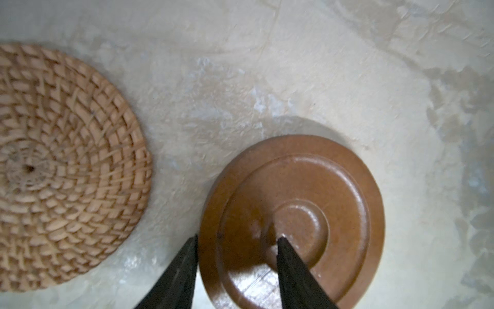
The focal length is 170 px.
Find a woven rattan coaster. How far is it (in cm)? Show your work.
Pixel: (66, 165)
Opposite edges: (76, 58), (76, 276)
Size in the image = 276 - 58 = 218 px
Actual size ≈ 9.9 cm
Depth = focal length * actual size / size in the image = 170 * 9.9 / 218 = 7.7 cm
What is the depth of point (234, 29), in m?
0.09
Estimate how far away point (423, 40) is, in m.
0.11
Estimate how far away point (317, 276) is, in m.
0.10
